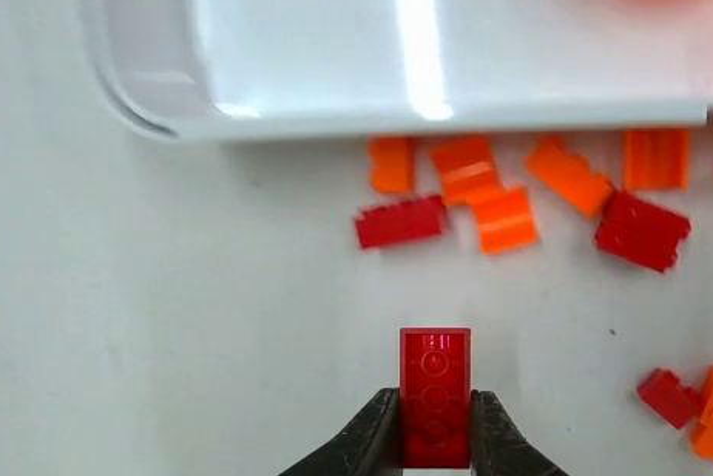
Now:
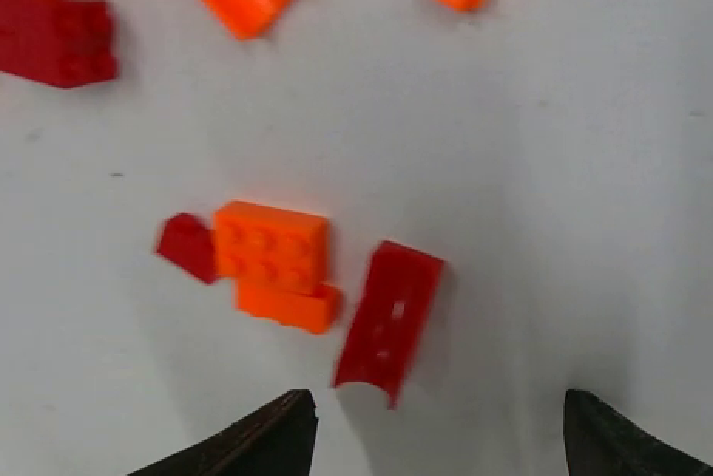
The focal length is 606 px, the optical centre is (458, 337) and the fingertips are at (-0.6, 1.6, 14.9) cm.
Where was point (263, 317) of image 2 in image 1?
[708, 454]
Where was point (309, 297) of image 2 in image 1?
out of view
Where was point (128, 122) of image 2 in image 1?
[645, 297]
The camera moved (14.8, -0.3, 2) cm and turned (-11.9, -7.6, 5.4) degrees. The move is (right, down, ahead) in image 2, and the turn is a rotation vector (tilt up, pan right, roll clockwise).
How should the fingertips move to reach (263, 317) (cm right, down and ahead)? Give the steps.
Same point in image 1: (708, 454)
Lens distortion: small
Corrected for the turn = (708, 454) rotated by (11.9, 7.6, -5.4) degrees = (808, 301)
Shift in x = 808 − 263 = 545 px
Pixels from centre = 808 − 458 = 350 px
Depth = (focal length × move right − pixels from centre × move ahead) / shift = (606 × 14.8 − 350 × 2) / 545 = (8968.8 − 700) / 545 = 8268.8 / 545 = 15.2 cm
Right of the camera = (x − centre x) × depth / focal length = (263 − 458) × 15.2 / 606 = -4.9 cm
Down from the camera = (y − centre y) × depth / focal length = (317 − 337) × 15.2 / 606 = -0.5 cm
Offset = (right, down, depth) − fingertips = (-4.9, -0.5, 15.2) − (-0.6, 1.6, 14.9) = (-4.3, -2.1, 0.3) cm
Is that point where the fingertips would close? no
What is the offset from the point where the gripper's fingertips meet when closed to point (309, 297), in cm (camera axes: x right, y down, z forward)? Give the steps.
Same point in image 1: out of view, so can't triangulate
Depth ≈ 14.2 cm
Right of the camera = (x − centre x) × depth / focal length = (309 − 458) × 14.2 / 606 = -3.5 cm
Down from the camera = (y − centre y) × depth / focal length = (297 − 337) × 14.2 / 606 = -0.9 cm
Offset = (right, down, depth) − fingertips = (-3.5, -0.9, 14.2) − (-0.6, 1.6, 14.9) = (-2.9, -2.5, -0.7) cm
Is that point where the fingertips would close? no
